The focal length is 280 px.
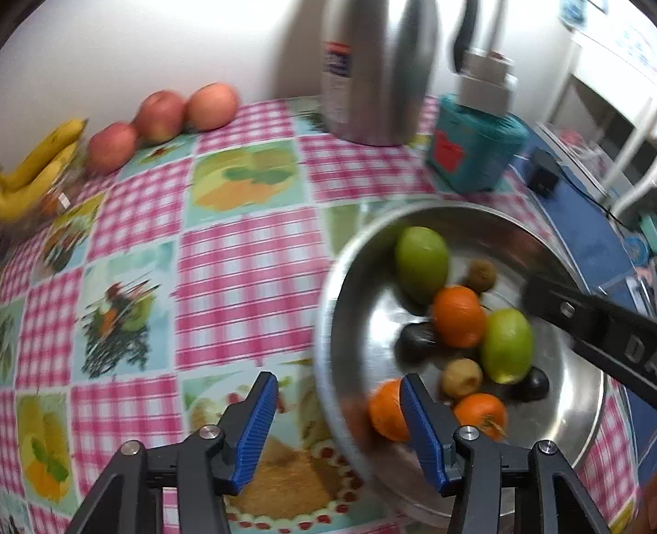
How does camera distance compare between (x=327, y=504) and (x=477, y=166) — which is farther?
(x=477, y=166)

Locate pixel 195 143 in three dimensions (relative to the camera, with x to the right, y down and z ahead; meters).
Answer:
(-0.169, -0.164, 0.310)

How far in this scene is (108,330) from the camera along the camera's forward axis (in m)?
0.177

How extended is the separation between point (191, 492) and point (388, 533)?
0.143 meters

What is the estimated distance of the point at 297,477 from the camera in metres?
0.131

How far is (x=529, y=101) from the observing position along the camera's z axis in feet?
1.343

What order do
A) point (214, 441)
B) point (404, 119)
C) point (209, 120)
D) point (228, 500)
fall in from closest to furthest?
point (214, 441)
point (228, 500)
point (404, 119)
point (209, 120)

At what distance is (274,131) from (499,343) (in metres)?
0.322

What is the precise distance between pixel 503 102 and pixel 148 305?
13.17 inches

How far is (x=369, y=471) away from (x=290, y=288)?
5.19 inches

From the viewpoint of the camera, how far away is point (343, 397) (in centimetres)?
13.7

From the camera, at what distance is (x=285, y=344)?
177 millimetres

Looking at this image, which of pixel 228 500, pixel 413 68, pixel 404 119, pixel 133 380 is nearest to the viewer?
pixel 228 500

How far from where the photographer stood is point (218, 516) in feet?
0.127

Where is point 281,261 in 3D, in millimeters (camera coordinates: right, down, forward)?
(-35, -5, 212)

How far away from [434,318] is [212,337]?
14.9 centimetres

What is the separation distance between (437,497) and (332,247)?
0.617ft

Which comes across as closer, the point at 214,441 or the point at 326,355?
the point at 214,441

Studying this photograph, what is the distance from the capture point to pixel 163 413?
0.484ft

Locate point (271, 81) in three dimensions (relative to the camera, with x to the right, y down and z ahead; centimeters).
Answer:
(-8.6, -28.1, 35.0)

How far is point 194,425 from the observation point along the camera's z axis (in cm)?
14.6

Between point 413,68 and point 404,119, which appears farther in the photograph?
point 404,119

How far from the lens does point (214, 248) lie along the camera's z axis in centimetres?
21.8
